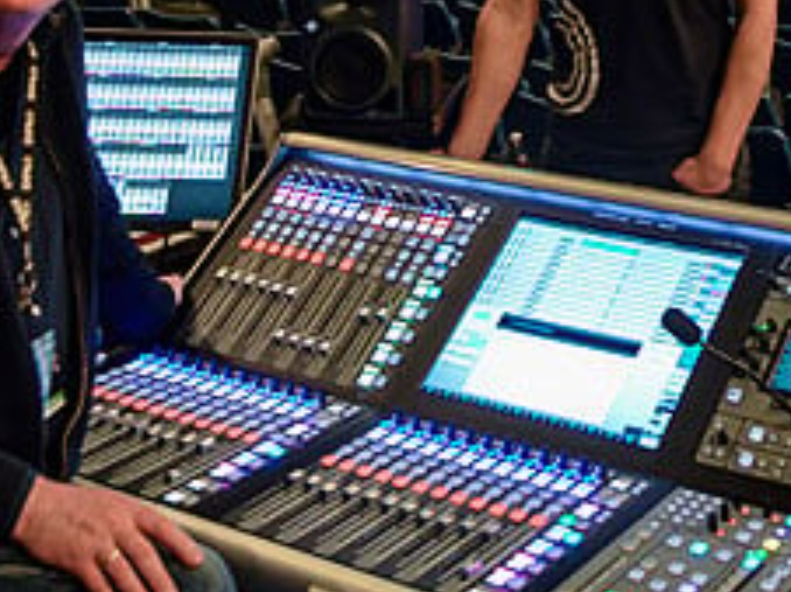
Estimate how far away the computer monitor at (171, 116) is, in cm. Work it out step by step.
Opposite edges: (171, 33), (171, 224)
True span ≈ 30.9 cm
Apparent span = 224 − 33 = 191 px
Focal length ≈ 1780 px
Depth = focal length × true span / apparent span = 1780 × 30.9 / 191 = 288.0 cm
